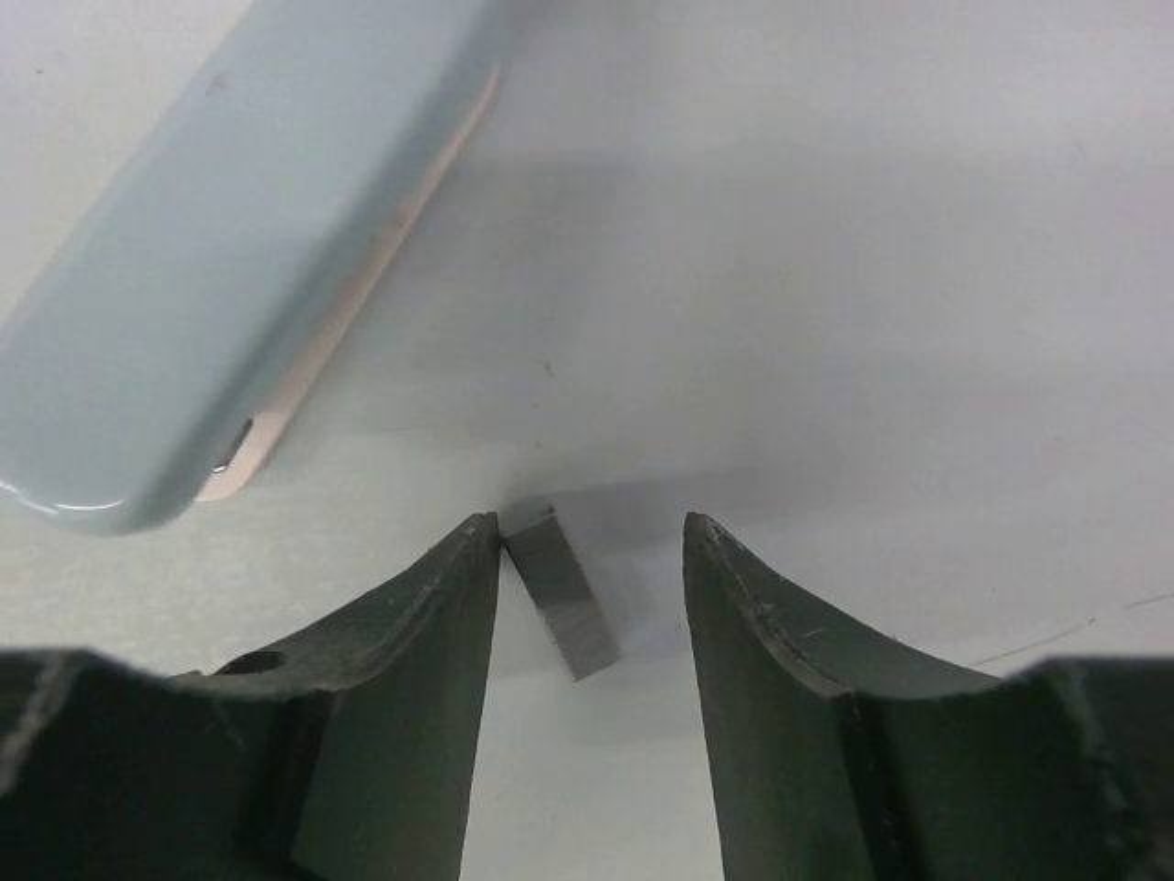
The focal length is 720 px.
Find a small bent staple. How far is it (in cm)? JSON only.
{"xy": [536, 540], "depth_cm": 15.3}
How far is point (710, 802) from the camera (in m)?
0.169
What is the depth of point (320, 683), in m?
0.066
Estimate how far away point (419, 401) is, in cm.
14.8
